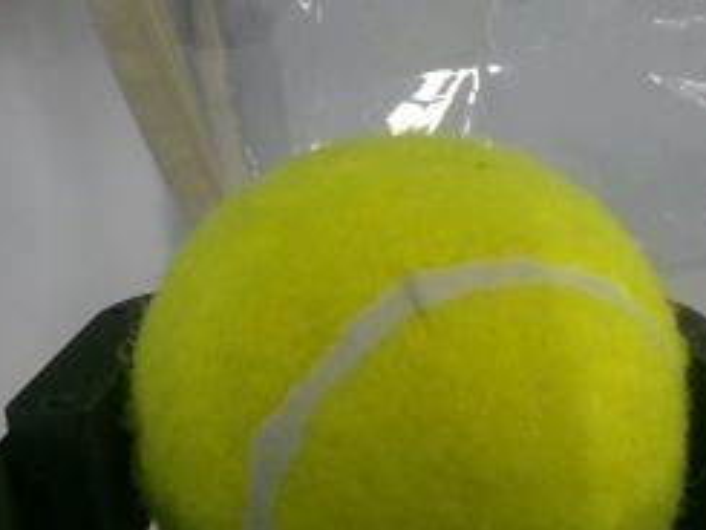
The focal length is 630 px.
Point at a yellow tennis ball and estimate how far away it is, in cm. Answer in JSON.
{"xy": [410, 352], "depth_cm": 5.9}
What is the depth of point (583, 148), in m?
0.24
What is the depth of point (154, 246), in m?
0.25
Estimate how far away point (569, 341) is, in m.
0.06
